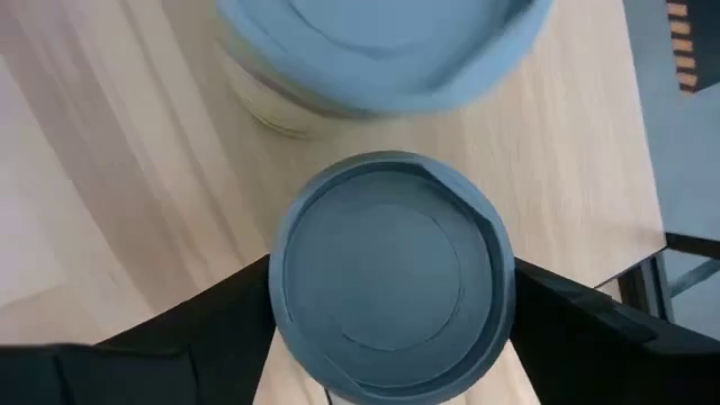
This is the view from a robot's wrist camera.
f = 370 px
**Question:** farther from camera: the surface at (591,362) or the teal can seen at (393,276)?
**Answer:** the teal can seen at (393,276)

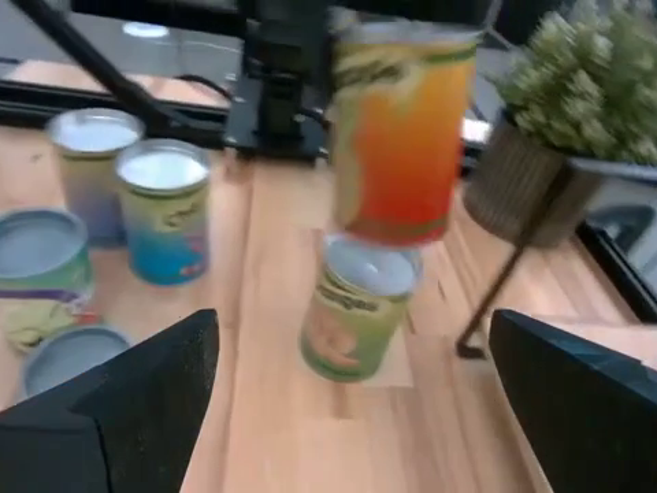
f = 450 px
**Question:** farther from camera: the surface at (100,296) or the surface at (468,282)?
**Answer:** the surface at (468,282)

